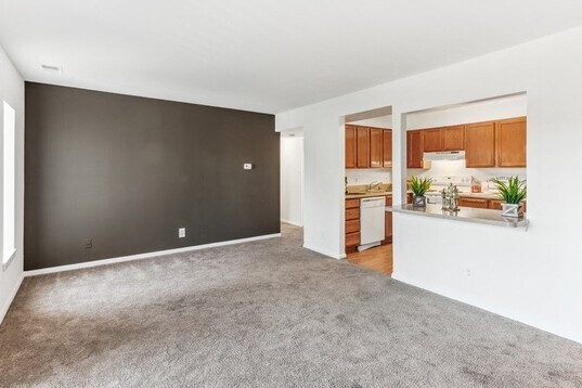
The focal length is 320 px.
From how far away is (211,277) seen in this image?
4.02m

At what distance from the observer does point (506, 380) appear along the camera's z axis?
2046 mm

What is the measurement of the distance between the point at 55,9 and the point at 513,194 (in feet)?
13.1

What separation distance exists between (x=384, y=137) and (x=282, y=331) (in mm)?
4668

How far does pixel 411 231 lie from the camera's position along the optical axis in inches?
149

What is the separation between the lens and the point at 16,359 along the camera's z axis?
2.30 m

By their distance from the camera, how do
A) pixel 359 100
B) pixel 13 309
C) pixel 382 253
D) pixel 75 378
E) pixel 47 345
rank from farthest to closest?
1. pixel 382 253
2. pixel 359 100
3. pixel 13 309
4. pixel 47 345
5. pixel 75 378

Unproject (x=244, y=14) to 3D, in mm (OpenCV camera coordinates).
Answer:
(-334, -1284, 2254)

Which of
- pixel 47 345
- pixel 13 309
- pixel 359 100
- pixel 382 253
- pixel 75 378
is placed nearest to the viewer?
pixel 75 378

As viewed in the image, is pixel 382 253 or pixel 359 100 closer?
pixel 359 100

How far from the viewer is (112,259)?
467 cm

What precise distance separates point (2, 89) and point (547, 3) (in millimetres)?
4439

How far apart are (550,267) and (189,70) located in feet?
12.9

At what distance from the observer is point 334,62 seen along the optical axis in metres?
3.24

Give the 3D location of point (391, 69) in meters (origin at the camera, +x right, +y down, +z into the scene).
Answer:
(1.10, -1.36, 3.46)

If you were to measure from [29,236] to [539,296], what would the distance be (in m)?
5.58

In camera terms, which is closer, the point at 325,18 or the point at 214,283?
the point at 325,18

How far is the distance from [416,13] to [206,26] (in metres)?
1.56

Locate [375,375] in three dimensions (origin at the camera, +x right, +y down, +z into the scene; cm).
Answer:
(54, 116, 210)

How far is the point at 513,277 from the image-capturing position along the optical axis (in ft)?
9.49

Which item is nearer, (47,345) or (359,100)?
(47,345)

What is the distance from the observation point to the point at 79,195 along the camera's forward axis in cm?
439

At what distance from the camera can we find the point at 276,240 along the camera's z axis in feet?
20.1
